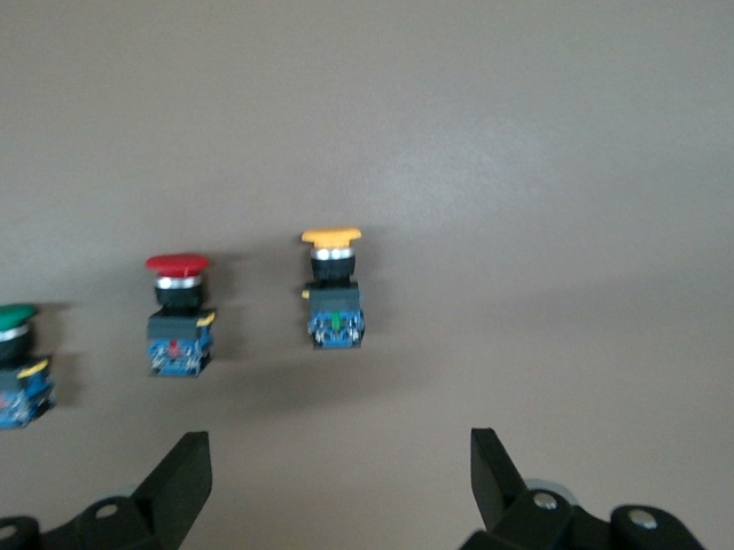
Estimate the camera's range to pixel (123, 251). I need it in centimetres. 30.7 centimetres
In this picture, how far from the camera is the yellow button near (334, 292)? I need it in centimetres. 29.0 centimetres
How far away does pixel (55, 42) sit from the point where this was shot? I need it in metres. 0.288 metres
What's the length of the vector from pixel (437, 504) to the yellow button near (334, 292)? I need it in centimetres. 18.9 centimetres
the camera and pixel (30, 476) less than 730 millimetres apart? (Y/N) Y
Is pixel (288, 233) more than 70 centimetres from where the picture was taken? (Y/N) N
